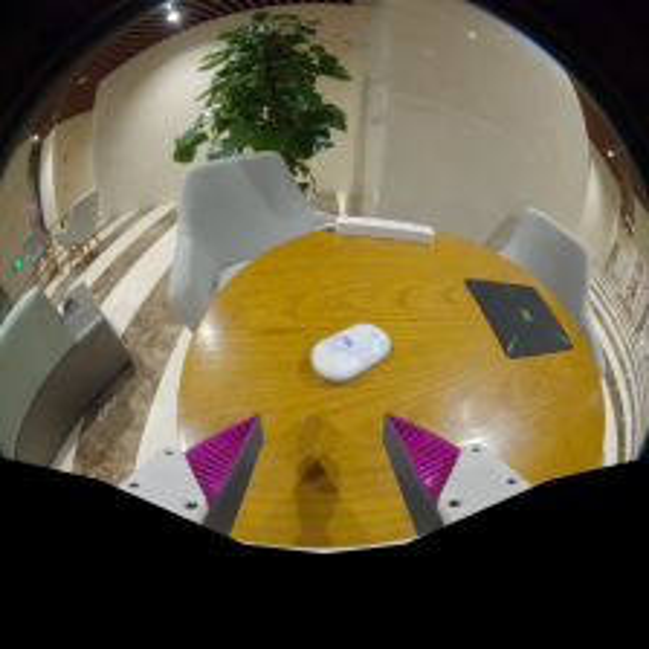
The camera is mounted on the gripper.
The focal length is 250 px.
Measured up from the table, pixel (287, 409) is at 0cm.
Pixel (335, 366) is 2cm above the table.
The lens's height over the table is 25cm.
